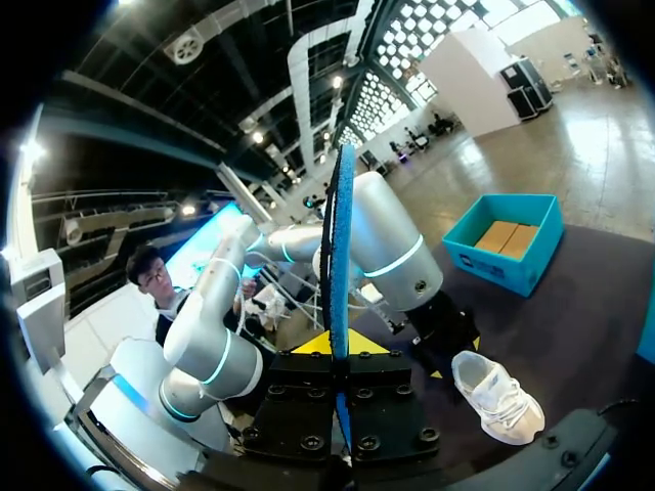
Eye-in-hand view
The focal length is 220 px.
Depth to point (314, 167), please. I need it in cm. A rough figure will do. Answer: About 740cm.
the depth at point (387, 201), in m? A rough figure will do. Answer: About 0.26m.
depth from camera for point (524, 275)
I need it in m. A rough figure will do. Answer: About 0.40m.
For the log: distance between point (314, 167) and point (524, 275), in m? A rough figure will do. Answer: About 7.81m.
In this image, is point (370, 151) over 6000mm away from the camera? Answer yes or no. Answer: Yes.
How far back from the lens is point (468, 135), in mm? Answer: About 5037mm.
